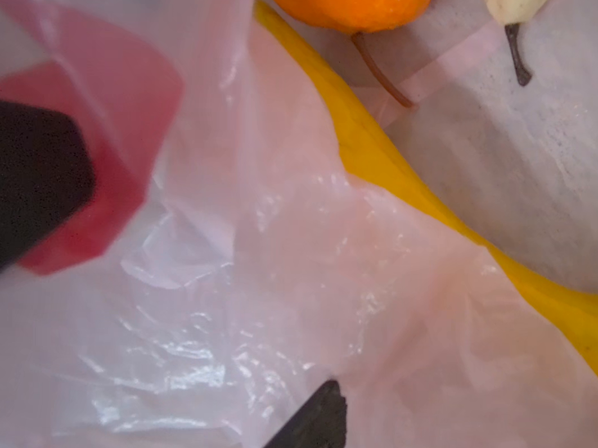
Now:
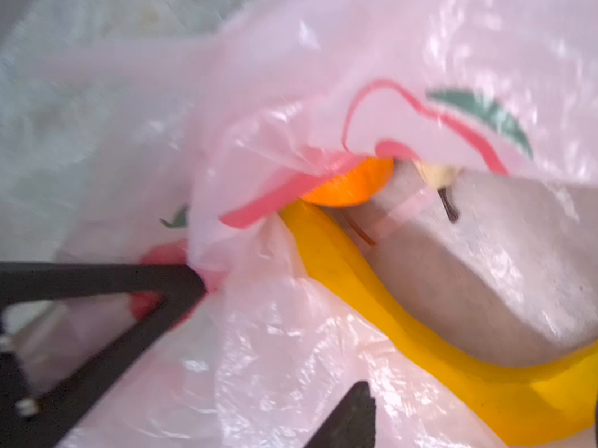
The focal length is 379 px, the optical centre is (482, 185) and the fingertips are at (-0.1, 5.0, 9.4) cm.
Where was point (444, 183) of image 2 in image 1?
[513, 18]
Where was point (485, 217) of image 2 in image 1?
[556, 86]
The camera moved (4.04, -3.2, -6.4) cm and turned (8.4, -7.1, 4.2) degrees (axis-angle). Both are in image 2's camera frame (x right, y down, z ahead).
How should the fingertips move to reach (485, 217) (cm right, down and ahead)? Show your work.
In image 1: (556, 86)
Lens distortion: small
Corrected for the turn = (556, 86) rotated by (-8.4, 7.1, -4.2) degrees = (598, 135)
Parallax in x = 598 − 485 = 113 px
Pixels from centre = 598 − 482 = 116 px
Depth = (focal length × move right − pixels from centre × move ahead) ÷ parallax = (379 × 4.04 − 116 × (-6.4)) ÷ 113 = (1531.16 − (-742.4)) ÷ 113 = 2273.56 ÷ 113 = 20.1 cm
Right of the camera = (x − centre x) × depth ÷ focal length = (485 − 482) × 20.1 ÷ 379 = 0.2 cm
Down from the camera = (y − centre y) × depth ÷ focal length = (217 − 185) × 20.1 ÷ 379 = 1.7 cm
Offset = (right, down, depth) − fingertips = (0.2, 1.7, 20.1) − (-0.1, 5.0, 9.4) = (0.3, -3.3, 10.7) cm
Between the fingers? no
